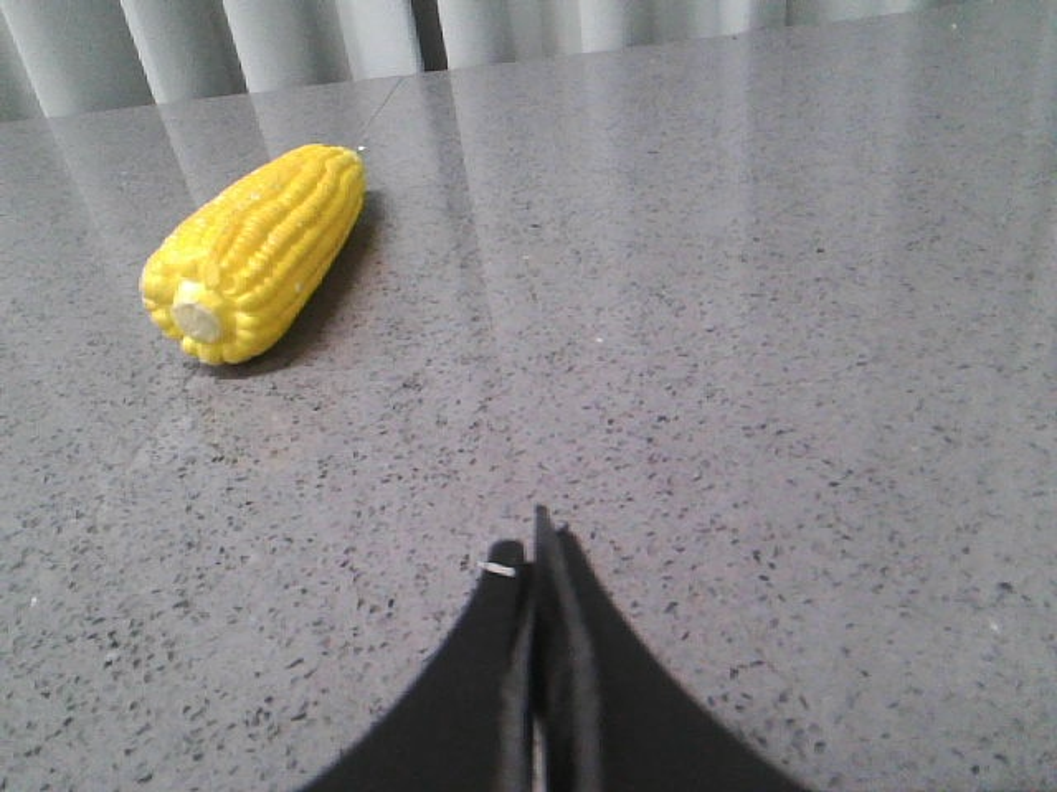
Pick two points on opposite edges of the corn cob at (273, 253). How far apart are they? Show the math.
Physical size ≈ 5.1 cm
Edge pixels: (216, 196), (312, 292)
Size in the image = √((312 - 216)² + (292 - 196)²) = 136 px
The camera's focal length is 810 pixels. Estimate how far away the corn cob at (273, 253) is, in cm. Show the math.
Distance from the camera = focal length × physical size / size in the image = 810 × 5.1 / 136 = 30.4 cm
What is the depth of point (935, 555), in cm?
18.6
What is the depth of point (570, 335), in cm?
28.8
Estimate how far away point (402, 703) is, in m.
0.074
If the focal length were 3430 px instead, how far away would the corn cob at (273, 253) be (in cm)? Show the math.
Distance from the camera = focal length × physical size / size in the image = 3430 × 5.1 / 136 = 128.6 cm
